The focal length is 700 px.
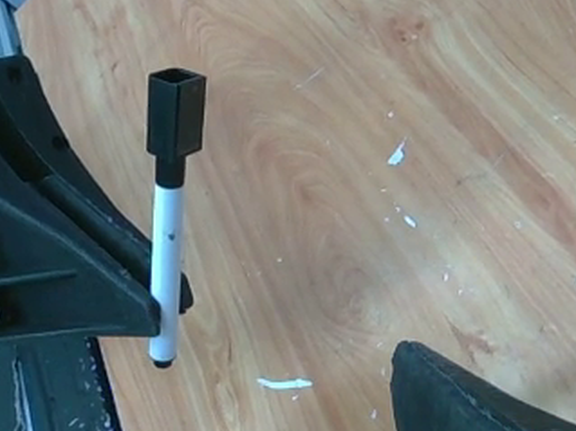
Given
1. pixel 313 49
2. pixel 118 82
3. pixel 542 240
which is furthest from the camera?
pixel 118 82

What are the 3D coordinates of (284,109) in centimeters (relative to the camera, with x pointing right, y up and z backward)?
(-0.3, 6.7, -45.6)

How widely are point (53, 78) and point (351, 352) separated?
425 millimetres

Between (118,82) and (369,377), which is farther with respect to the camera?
(118,82)

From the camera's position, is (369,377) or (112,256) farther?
(369,377)

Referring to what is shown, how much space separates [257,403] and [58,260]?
0.570ft

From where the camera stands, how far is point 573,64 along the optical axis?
361mm

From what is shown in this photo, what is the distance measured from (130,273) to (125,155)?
0.310m

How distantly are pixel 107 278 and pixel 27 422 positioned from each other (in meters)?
0.285

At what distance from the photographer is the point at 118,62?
23.18 inches

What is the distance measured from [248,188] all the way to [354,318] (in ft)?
0.397

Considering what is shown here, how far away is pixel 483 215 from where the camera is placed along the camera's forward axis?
0.351m

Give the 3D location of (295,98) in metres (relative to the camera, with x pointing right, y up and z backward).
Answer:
(0.003, 0.074, -0.455)

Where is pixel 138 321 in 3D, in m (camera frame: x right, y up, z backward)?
(-0.049, -0.035, -0.226)

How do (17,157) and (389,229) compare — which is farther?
(389,229)

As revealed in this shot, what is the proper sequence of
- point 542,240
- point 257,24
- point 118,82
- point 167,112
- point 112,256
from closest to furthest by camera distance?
point 167,112, point 112,256, point 542,240, point 257,24, point 118,82

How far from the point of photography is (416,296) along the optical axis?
35.1cm

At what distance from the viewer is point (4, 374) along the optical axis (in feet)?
1.613

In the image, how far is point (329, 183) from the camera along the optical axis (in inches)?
16.19

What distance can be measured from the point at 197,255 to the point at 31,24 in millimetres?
403

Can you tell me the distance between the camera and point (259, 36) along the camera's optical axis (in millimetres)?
501

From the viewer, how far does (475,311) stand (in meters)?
0.332

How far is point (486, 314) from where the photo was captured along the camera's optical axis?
1.077 ft
